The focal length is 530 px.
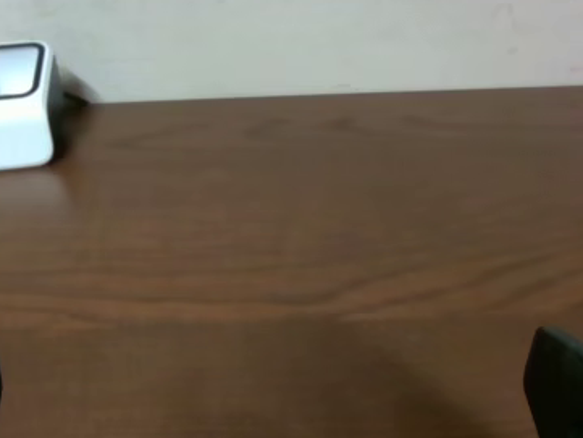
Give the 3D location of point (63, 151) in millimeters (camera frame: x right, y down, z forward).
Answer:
(-227, -67, 502)

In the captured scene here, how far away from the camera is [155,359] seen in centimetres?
30.0

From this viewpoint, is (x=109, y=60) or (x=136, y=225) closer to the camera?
(x=136, y=225)

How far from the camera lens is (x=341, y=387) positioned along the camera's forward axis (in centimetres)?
28.7

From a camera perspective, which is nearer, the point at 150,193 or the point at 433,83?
the point at 150,193

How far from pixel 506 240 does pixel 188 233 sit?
0.234m

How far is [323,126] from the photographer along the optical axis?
1.778ft

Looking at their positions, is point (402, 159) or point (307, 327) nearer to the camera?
point (307, 327)

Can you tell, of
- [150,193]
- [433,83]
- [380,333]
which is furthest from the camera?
[433,83]

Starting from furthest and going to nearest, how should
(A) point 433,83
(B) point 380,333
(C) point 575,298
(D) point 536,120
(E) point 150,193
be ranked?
(A) point 433,83
(D) point 536,120
(E) point 150,193
(C) point 575,298
(B) point 380,333

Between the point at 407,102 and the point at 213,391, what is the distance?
416mm

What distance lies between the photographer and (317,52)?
58.4 centimetres

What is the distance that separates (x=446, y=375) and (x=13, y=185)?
1.266 ft

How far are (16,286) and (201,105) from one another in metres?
0.308

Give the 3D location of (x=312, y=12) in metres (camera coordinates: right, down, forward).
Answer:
(0.022, -0.224, 0.557)

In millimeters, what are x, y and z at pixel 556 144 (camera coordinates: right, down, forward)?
(251, -71, 511)

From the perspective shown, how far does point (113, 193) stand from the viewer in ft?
1.451

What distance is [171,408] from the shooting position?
0.275 m

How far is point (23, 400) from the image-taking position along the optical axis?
0.277 meters

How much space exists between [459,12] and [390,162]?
216 millimetres

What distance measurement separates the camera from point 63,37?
0.553m

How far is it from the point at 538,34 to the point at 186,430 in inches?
21.98

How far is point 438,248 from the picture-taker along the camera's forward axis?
0.384 m
